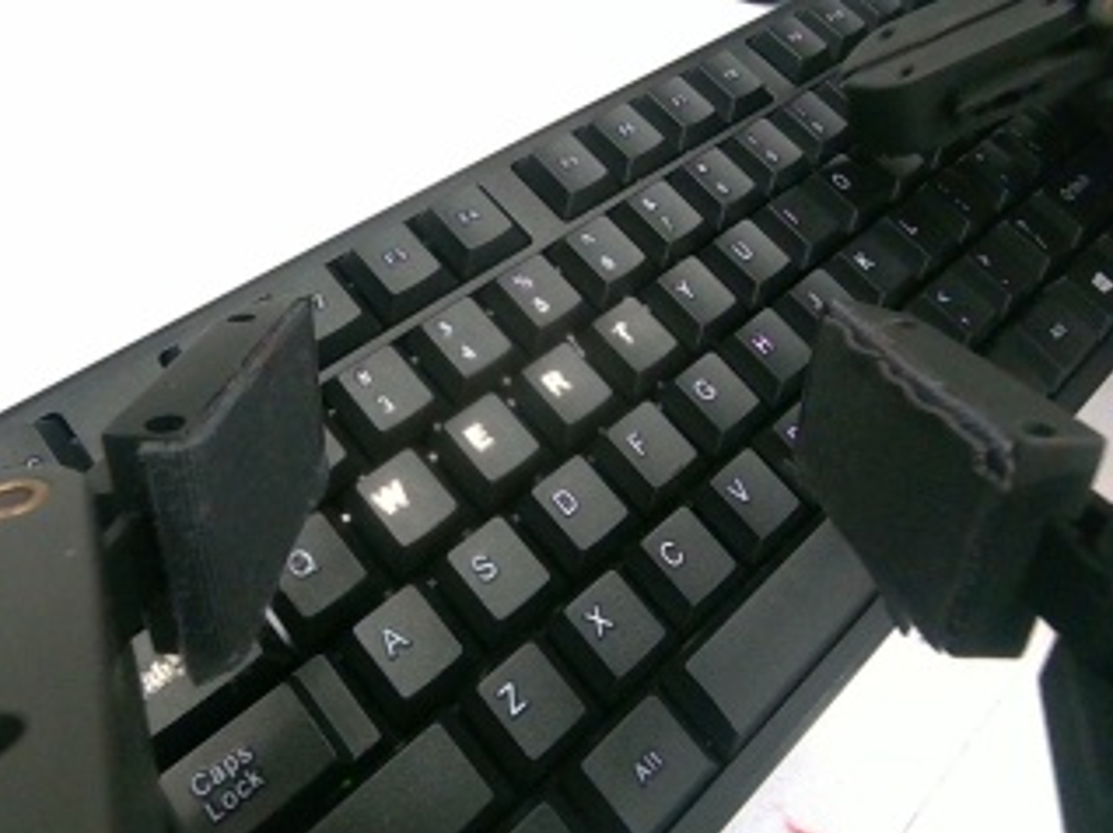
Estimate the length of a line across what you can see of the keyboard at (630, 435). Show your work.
Physical span ≈ 13.1 cm
Edge pixels: (484, 157), (791, 739)
Apparent span = √((791 − 484)² + (739 − 157)²) = 658 px
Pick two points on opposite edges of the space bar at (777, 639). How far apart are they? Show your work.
Physical span ≈ 1.5 cm
Edge pixels: (745, 607), (807, 668)
Apparent span = √((807 − 745)² + (668 − 607)²) = 87 px
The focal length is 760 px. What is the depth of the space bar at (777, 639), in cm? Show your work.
Depth = focal length × physical span ÷ apparent span = 760 × 1.5 ÷ 87 = 13.1 cm
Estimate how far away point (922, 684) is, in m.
0.150
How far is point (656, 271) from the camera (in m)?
0.164
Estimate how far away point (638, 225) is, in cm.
16.5
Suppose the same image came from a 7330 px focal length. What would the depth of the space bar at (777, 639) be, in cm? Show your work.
Depth = focal length × physical span ÷ apparent span = 7330 × 1.5 ÷ 87 = 126.4 cm
